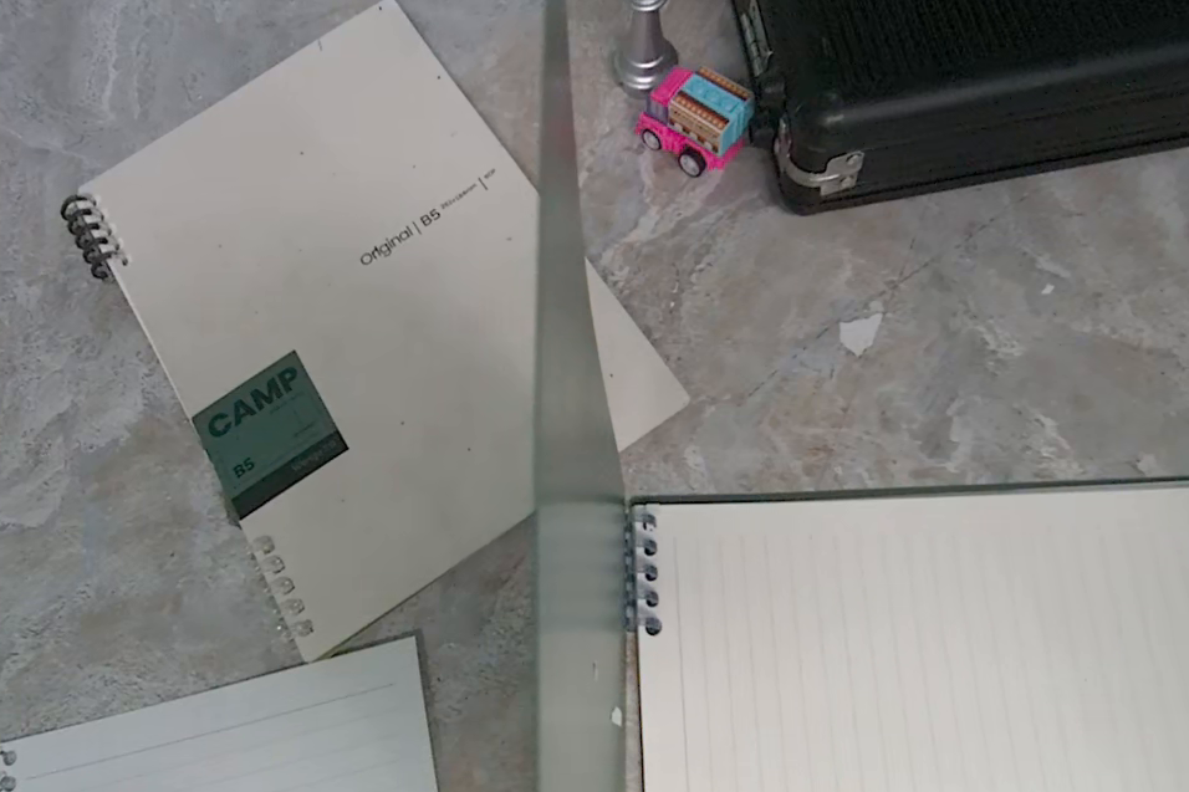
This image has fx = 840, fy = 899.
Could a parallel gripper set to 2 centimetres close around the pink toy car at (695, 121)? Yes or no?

no

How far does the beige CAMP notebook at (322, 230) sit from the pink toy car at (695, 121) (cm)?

17.9 centimetres

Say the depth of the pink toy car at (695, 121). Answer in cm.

36.5 centimetres

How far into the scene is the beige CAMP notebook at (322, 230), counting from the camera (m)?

0.399 metres

